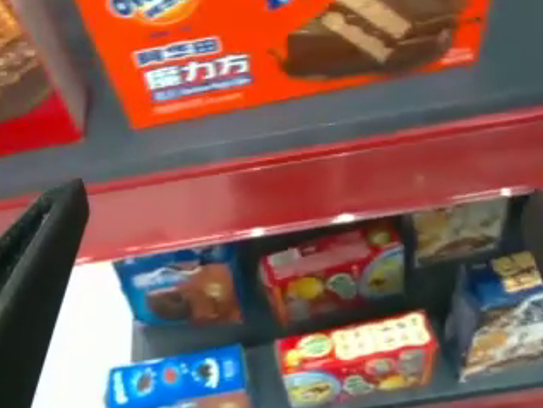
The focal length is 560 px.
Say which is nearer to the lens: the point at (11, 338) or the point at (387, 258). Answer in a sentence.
The point at (11, 338) is nearer.
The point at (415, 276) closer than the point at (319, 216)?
Nope
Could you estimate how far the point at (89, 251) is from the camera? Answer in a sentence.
It's roughly 10.2 in from the lens.
